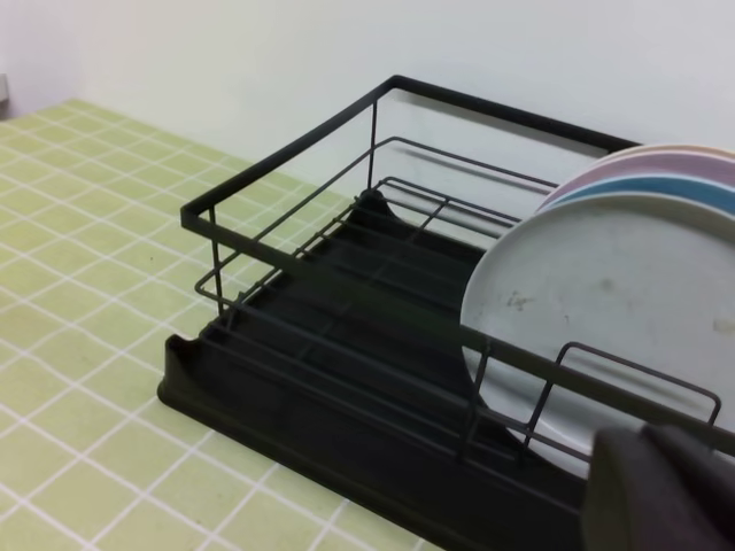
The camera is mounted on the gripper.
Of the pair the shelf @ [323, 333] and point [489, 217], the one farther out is point [489, 217].
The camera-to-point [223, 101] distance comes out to 70.8cm.
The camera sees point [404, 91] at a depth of 61.3cm.
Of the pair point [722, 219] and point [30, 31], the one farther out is point [30, 31].
